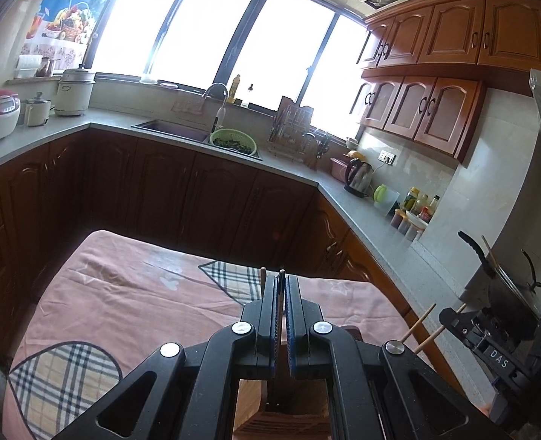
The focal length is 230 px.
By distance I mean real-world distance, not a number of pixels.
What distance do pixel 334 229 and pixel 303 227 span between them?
0.372 m

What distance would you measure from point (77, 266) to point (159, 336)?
0.212 meters

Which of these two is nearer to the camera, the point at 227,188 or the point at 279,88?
the point at 227,188

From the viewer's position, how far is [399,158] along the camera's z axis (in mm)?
1608

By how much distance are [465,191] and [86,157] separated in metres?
1.999

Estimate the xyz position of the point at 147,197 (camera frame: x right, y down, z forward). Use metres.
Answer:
(-0.725, -0.134, 1.278)

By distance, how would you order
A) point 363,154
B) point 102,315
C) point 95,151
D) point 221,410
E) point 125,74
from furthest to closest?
point 363,154, point 125,74, point 95,151, point 102,315, point 221,410

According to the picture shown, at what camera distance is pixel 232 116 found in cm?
170.4

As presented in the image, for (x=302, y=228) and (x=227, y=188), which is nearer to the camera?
(x=227, y=188)

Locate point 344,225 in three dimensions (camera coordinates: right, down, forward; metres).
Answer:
(0.339, 0.027, 1.063)

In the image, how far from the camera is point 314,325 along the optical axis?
80 millimetres

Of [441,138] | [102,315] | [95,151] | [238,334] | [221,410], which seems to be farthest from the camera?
[95,151]

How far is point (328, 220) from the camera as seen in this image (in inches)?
47.92

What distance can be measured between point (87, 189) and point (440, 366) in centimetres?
183.7

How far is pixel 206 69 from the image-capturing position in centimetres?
162.8

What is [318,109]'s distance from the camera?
1.987 meters

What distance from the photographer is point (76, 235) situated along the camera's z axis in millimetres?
1220

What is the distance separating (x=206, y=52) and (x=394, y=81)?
1.479 metres

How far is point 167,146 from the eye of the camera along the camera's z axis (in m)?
1.171

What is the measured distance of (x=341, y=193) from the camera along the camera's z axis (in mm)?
1404

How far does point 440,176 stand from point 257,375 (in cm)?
154.4

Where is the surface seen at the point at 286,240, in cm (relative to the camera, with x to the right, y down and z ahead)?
(10.7, 13.8, 157.6)
